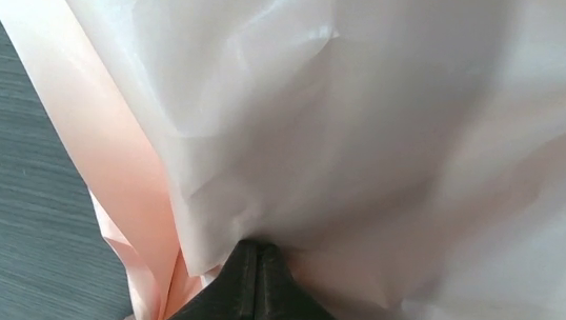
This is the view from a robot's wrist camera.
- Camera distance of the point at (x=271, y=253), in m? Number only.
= 0.129
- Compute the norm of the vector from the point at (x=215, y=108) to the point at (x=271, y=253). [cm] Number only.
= 4.3
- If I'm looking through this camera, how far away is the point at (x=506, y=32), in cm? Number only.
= 12.5
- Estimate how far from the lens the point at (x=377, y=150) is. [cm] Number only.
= 13.4
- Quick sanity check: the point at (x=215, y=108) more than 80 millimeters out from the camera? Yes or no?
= Yes
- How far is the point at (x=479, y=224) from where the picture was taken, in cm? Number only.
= 14.4
